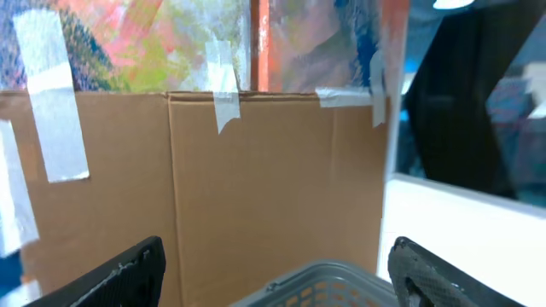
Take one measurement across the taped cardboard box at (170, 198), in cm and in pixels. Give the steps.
True size ≈ 79.7 cm
Edge pixels: (31, 199), (382, 198)
Size in the image = √((382 - 31)² + (199 - 198)²) = 351 px
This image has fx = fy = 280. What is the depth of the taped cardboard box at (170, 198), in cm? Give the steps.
Depth = focal length × true size / size in the image = 280 × 79.7 / 351 = 63.6 cm
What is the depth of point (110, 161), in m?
0.426
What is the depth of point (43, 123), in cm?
37.4
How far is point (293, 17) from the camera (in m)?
0.566
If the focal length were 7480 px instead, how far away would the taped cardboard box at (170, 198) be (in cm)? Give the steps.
Depth = focal length × true size / size in the image = 7480 × 79.7 / 351 = 1698.5 cm
